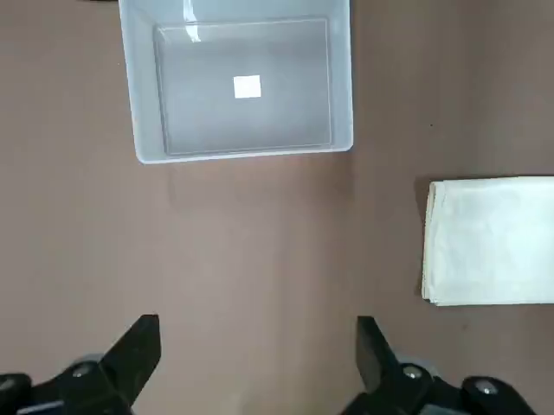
Question: Give me the range from the camera to the box at (238, 87).
Options: 4511 mm | 2276 mm | 1149 mm | 580 mm
Answer: 580 mm

Question: Work out how far the spot at pixel (50, 303) is from the camera's viewpoint.
Options: 626 mm | 179 mm | 335 mm | 96 mm
Answer: 626 mm

Question: Straight-line distance, the box at (238, 87) to the spot at pixel (104, 162)?
Options: 141 mm | 272 mm
Answer: 272 mm

Question: Quick sanity check: the spot at pixel (33, 36) more than 400 mm out from the camera?
Options: Yes | No
Answer: Yes

Question: Depth estimate for the spot at pixel (57, 94), please.
Options: 277 mm | 573 mm | 134 mm | 1188 mm
Answer: 573 mm

Question: How far away from the viewer does the spot at pixel (4, 270) sit?
Options: 615 mm | 134 mm | 287 mm | 1318 mm
Answer: 615 mm

